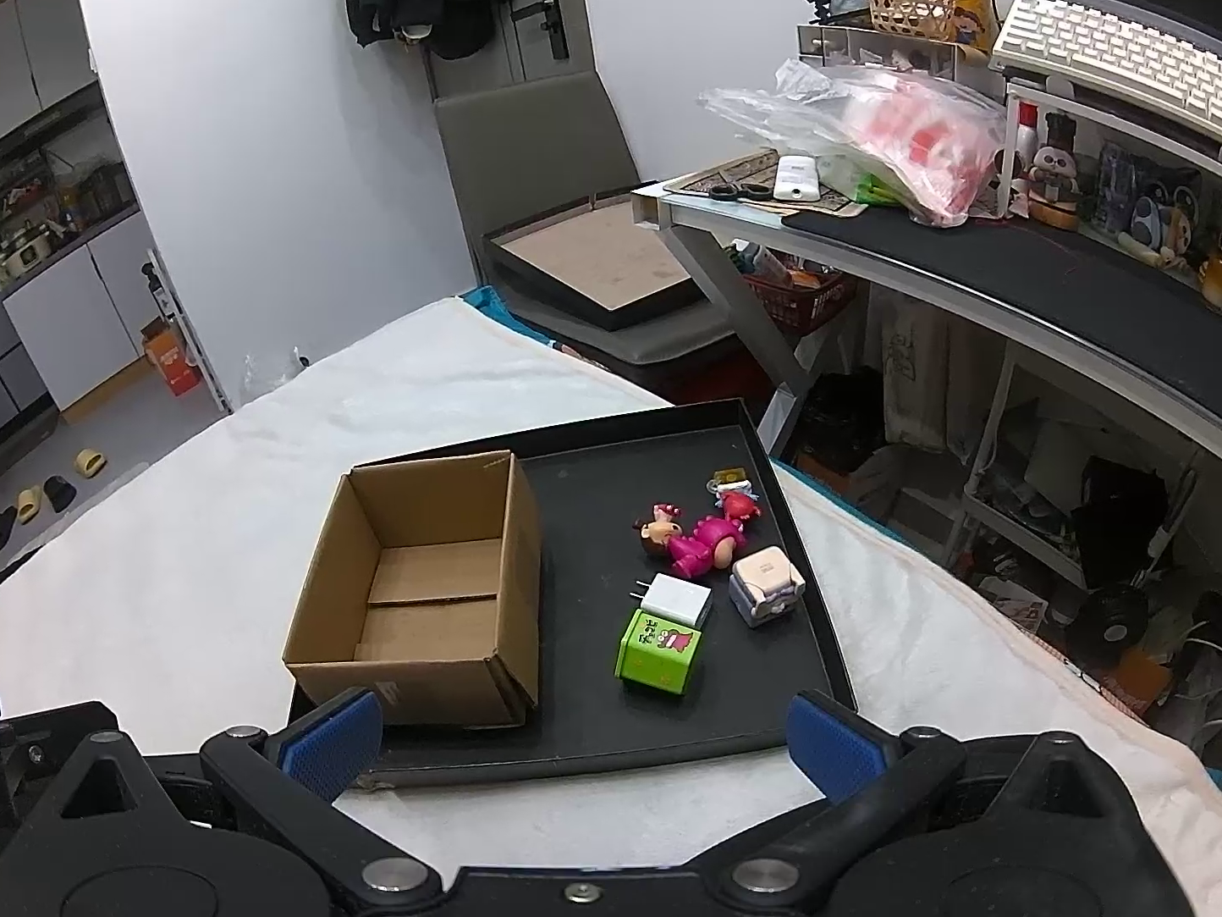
Operator: Which object has the greater depth, the white adapter at (684, 603) or the shallow black tray at (599, 473)? Tell me briefly.
Robot: That's the shallow black tray.
Operator: What distance is the cardboard box at (421, 595) from the camera at? Tell me briefly.
Robot: Depth: 512 millimeters.
Operator: So how far is the shallow black tray at (599, 473) from the green cube toy at (656, 653)? Tell me briefly.
Robot: I'd say 236 millimeters.
Operator: Depth of the green cube toy at (656, 653) from the viewer? Tell me briefly.
Robot: 404 millimeters from the camera.
Operator: Hey, how wide's the green cube toy at (656, 653)? Tell me briefly.
Robot: Around 48 millimeters across.
